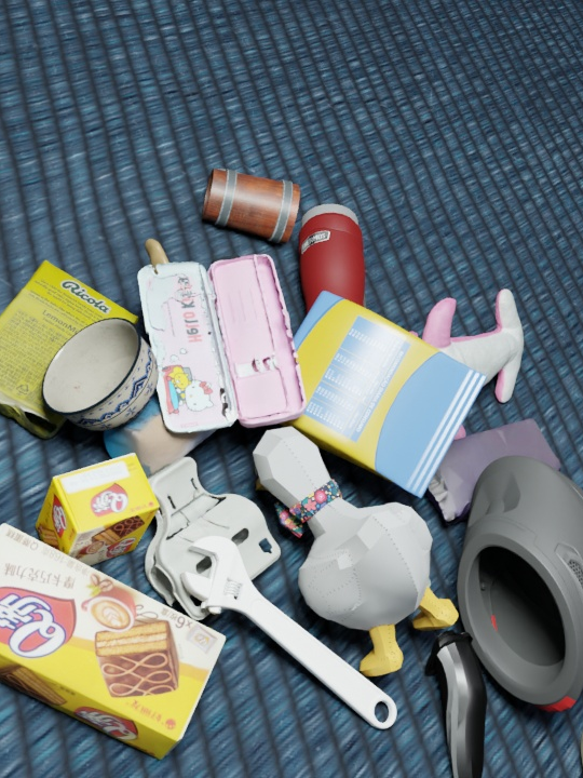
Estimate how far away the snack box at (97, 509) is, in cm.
93.5
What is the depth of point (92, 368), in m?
0.959
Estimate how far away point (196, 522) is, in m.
0.951
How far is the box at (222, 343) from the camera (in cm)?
105.4
